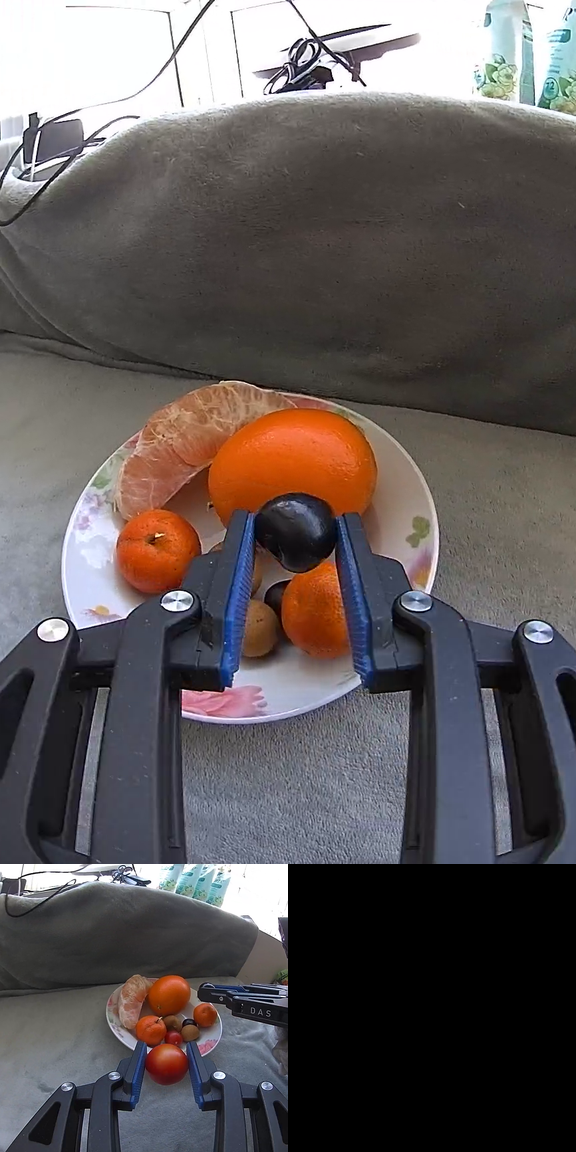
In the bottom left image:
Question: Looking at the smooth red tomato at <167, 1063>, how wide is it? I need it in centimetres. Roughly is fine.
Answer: Roughly 3 cm.

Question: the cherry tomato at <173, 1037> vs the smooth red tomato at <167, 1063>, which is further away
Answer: I think the cherry tomato.

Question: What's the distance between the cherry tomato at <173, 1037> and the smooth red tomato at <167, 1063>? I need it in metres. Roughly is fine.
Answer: That's roughly 0.11 m.

